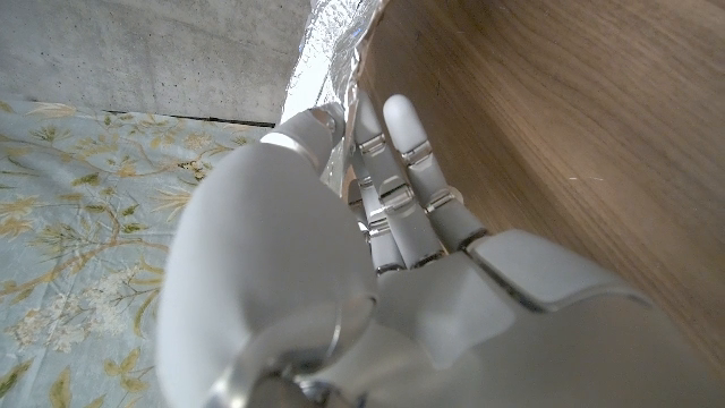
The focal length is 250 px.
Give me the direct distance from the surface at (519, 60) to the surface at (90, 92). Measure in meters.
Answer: approx. 1.151 meters
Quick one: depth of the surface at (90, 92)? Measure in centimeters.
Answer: approx. 78.9 centimeters
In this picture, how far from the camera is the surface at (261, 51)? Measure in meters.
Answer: approx. 0.824 meters
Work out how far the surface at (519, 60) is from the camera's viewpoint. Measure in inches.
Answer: approx. 10.6 inches
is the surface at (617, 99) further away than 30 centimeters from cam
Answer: nope
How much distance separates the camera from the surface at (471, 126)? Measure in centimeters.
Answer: approx. 32.3 centimeters
